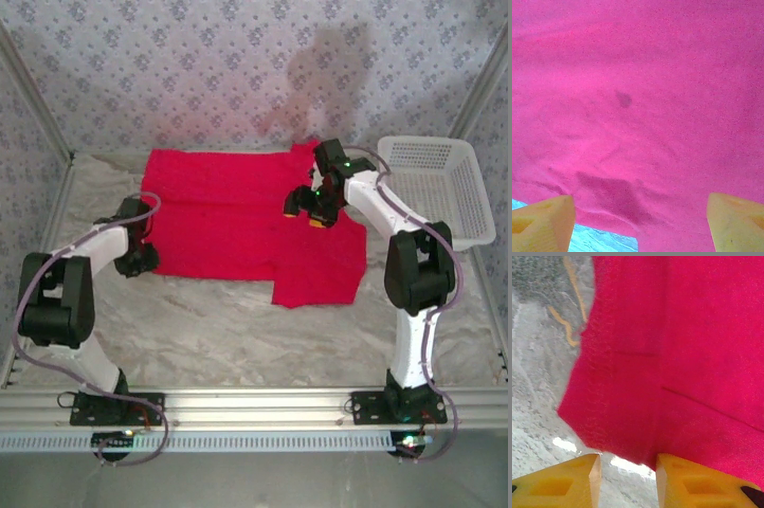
Measured along the approach axis, the fingertips are short of the orange squiggle at 568,327 by 2.7 centimeters.
The left-right offset of the inside-out t-shirt at 693,351 with respect to the end effector is 2.9 centimeters right.
Per the wrist feed, pointing the jaws at the orange squiggle at 568,327 needs a move up.
